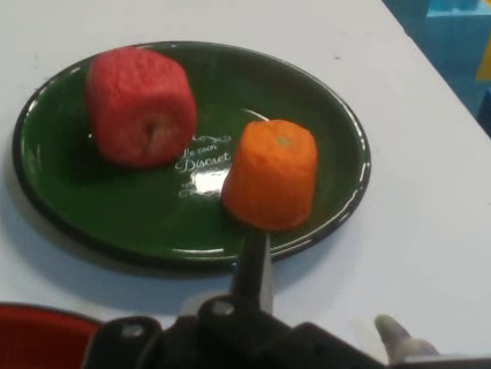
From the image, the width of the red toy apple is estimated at 66 mm.
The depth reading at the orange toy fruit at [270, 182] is 412 mm.
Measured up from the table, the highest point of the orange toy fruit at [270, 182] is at 52 mm.
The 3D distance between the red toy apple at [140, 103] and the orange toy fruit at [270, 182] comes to 94 mm.
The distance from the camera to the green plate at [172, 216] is 429 mm.
